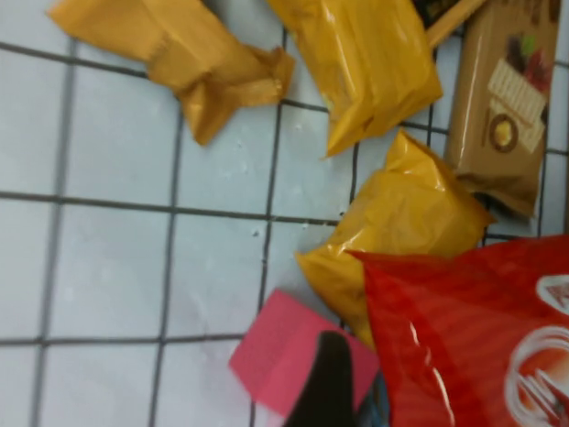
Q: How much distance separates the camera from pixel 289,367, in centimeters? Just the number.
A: 20.1
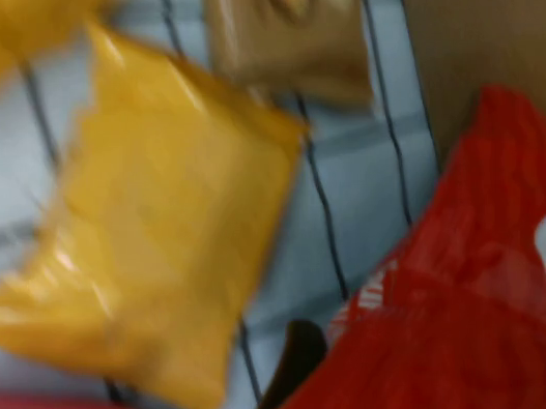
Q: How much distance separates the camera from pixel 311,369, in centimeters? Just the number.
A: 9.6
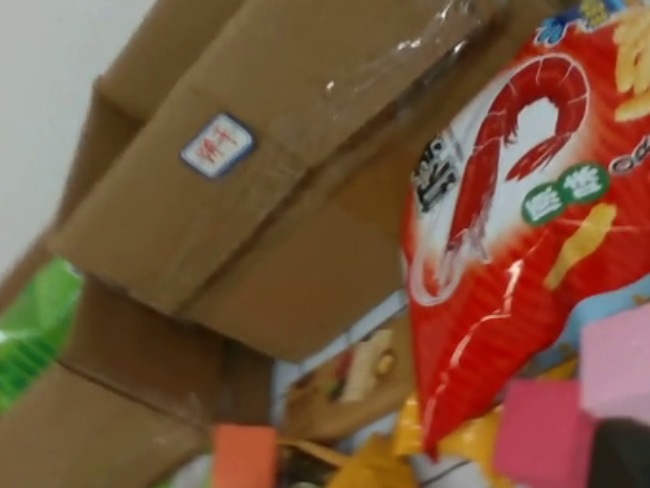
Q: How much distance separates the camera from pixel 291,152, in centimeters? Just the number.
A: 45.6
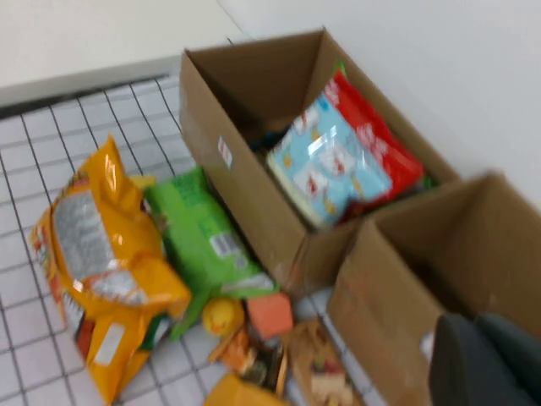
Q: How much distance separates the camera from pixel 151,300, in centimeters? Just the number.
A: 47.2
